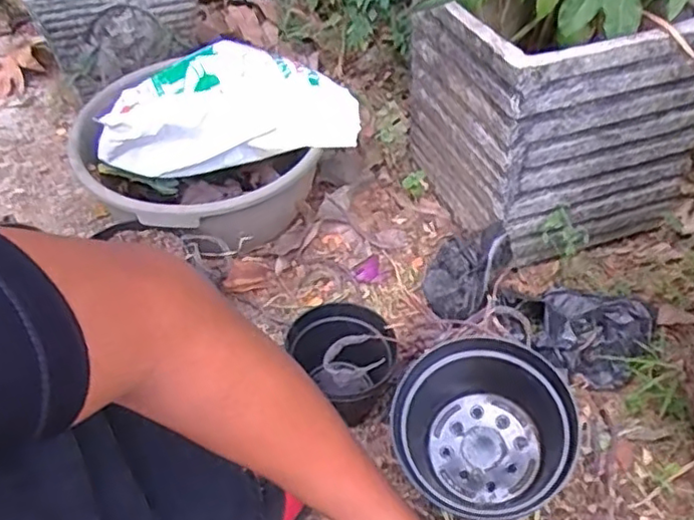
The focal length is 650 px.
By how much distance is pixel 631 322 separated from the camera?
34.72 inches

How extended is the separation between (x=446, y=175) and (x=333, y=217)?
7.73 inches

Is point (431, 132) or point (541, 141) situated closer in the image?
point (541, 141)

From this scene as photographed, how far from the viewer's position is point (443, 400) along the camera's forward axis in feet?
2.539

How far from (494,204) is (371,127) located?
0.405 metres

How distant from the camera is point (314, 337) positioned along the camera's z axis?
798 millimetres

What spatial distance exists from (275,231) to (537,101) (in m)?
0.435

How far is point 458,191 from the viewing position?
40.59 inches

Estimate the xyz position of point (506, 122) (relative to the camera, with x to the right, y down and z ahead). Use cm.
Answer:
(19.7, -16.9, 81.3)

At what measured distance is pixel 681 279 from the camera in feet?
3.183

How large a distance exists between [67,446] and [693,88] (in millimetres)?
857

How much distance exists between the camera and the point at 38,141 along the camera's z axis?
1317 mm

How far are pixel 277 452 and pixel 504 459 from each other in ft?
1.421

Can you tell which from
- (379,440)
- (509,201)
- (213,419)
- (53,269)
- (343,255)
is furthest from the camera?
(343,255)

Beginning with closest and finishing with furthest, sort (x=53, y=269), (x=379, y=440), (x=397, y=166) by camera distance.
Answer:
(x=53, y=269), (x=379, y=440), (x=397, y=166)

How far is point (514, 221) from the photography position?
3.012ft

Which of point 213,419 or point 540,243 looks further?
point 540,243

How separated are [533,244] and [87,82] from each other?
2.939 feet

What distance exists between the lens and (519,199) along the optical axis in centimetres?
89.2

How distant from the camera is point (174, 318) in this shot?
0.320 m

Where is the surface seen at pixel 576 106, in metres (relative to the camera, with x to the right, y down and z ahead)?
(0.283, -0.189, 0.816)

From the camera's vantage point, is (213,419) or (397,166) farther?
(397,166)

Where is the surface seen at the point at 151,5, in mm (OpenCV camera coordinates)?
(-348, -452, 1149)
